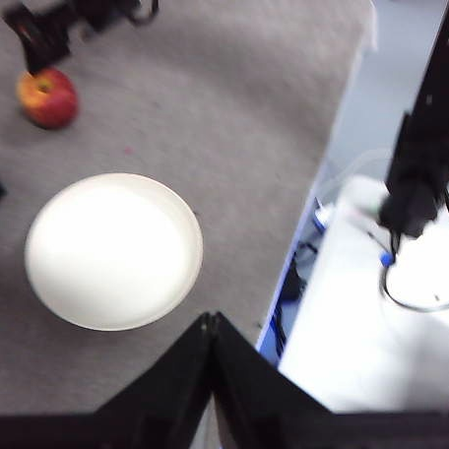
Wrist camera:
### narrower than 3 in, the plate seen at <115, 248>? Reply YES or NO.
NO

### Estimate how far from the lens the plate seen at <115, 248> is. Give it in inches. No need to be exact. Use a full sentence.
In this image, the depth of the plate seen at <115, 248> is roughly 21 in.

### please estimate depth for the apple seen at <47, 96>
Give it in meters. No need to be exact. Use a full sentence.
The apple seen at <47, 96> appears at a camera distance of 0.57 m.

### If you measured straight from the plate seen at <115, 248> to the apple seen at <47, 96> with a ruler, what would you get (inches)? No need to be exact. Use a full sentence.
In the real scene, the plate seen at <115, 248> and the apple seen at <47, 96> are separated by 9 in, point to point.

